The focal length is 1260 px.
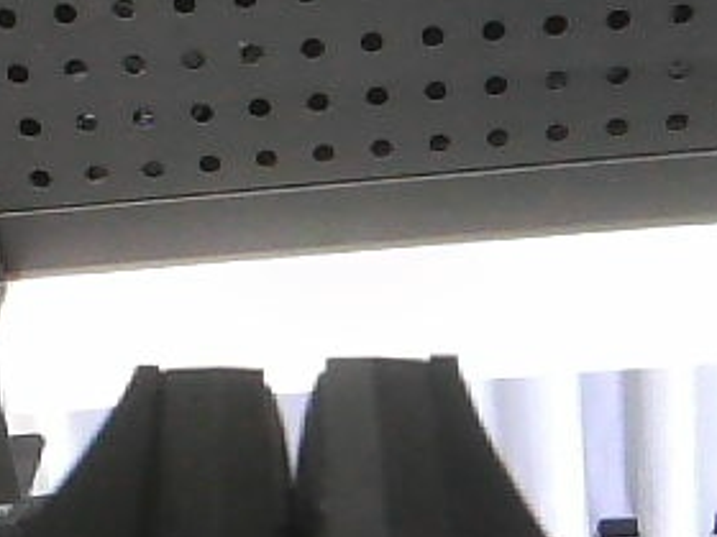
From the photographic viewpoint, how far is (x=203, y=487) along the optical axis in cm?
9.4

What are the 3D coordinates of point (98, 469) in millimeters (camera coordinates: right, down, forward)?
(-19, 15, 94)

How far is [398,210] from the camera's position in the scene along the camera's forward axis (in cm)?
36.5

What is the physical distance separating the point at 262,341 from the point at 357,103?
7.2 centimetres

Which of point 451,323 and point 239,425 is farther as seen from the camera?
point 451,323

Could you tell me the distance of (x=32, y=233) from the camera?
14.39 inches

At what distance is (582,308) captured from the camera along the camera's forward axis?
0.360m

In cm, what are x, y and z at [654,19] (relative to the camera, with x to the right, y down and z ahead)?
(7.8, -6.6, 33.5)

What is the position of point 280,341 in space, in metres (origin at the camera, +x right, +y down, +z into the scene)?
(-0.022, 0.020, 0.356)

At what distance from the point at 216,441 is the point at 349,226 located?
0.882 ft

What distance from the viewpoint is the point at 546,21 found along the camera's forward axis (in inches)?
13.25

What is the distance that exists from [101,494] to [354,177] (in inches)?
10.71

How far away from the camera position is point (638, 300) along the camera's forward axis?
0.360 meters

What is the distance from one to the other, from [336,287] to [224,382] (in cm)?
25.9

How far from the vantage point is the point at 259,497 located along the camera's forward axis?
94mm

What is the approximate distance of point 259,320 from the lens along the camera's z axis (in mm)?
360

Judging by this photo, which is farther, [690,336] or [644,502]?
[644,502]

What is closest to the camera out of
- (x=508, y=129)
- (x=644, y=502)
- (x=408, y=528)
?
(x=408, y=528)

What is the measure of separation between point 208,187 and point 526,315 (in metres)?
0.096

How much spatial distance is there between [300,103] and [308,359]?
0.071 meters

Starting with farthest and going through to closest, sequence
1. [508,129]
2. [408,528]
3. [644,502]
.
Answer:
[644,502], [508,129], [408,528]

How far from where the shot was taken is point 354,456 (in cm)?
9.8

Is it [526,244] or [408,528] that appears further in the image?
[526,244]
